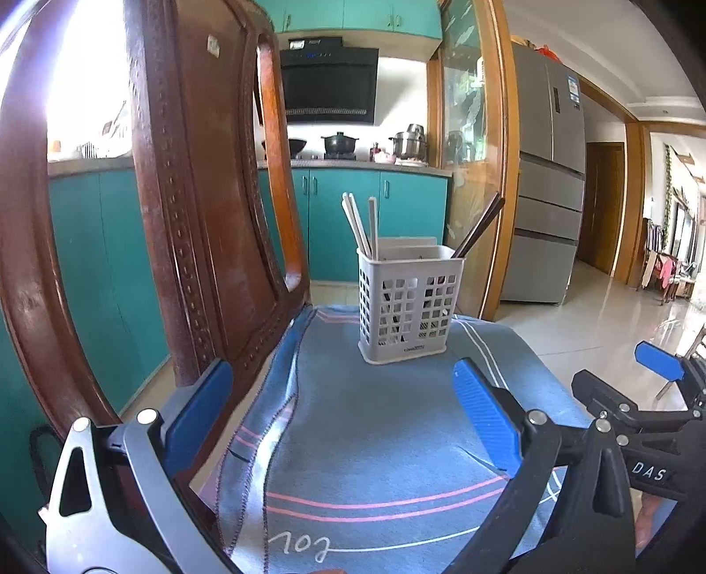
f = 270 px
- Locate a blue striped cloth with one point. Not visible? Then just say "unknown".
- [375, 442]
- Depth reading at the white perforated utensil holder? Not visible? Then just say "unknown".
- The picture puts the white perforated utensil holder at a depth of 35.0 cm.
